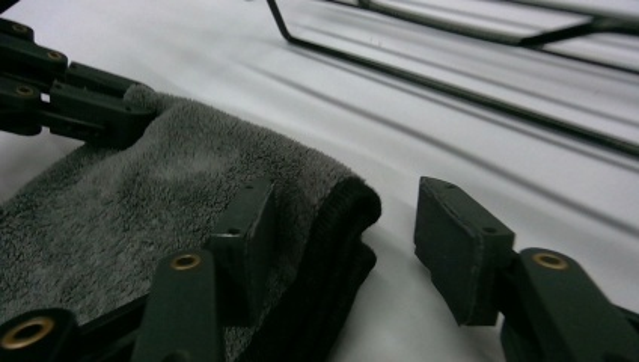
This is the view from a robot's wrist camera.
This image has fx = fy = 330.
- Is the spot at x=125, y=100 nearer to the point the photo was taken from than the spot at x=436, y=343?
[A] No
[B] Yes
- [A] No
- Of the two, the spot at x=109, y=332 and the towel located at x=152, y=198, which is closest to the camera?
[A] the spot at x=109, y=332
[B] the towel located at x=152, y=198
- [A] the spot at x=109, y=332
- How far do you reckon the towel located at x=152, y=198 is from the spot at x=330, y=17?
[A] 8.3 cm
[B] 23.9 cm
[C] 40.4 cm
[D] 14.1 cm
- [D] 14.1 cm
